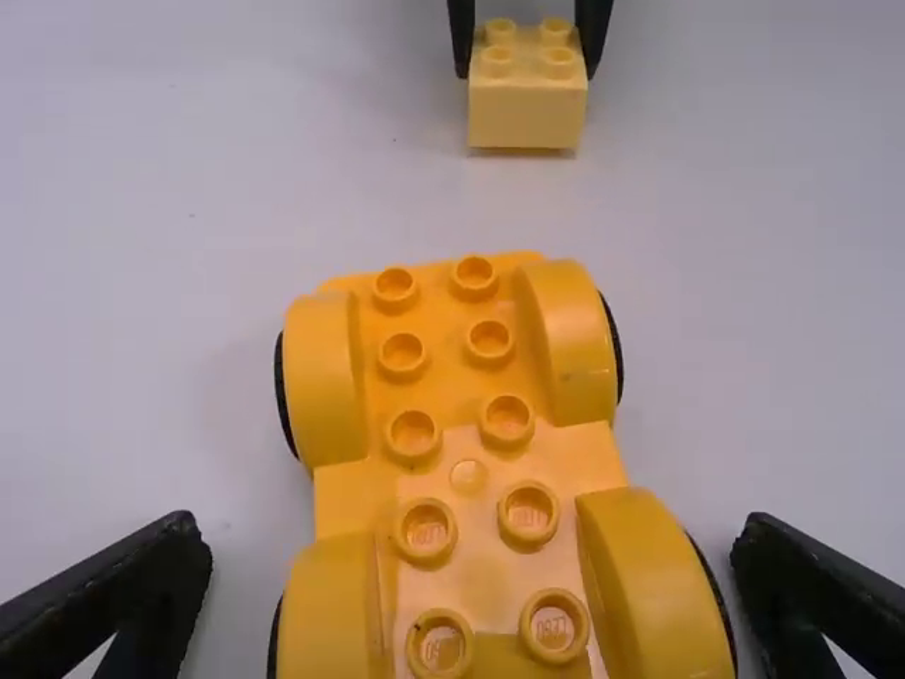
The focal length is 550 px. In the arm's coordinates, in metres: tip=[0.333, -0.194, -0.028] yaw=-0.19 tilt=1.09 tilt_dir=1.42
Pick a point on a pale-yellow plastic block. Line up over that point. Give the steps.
Pale-yellow plastic block: pixel (526, 71)
Where the gripper would land: (467, 545)
Error right in the image ≈ 0.019 m
Error up in the image ≈ 0.124 m
Image right, in the arm's axes = (cos(yaw), sin(yaw)) = (cos(-0.19), sin(-0.19)) = (0.982, -0.189)
Image up, in the arm's axes = (-sin(yaw), cos(yaw)) = (0.189, 0.982)
Move = error right × image right + error up × image up = 0.019 × (0.982, -0.189) + 0.124 × (0.189, 0.982) = (0.042, 0.118) m
Target = tip + move = (0.333, -0.194) + (0.042, 0.118) = (0.375, -0.076) m
Distance to move = √(0.042² + 0.118²) = 0.125 m
Lined up before moving (within 0.02 m)? 0.125 ≥ 0.02, so no
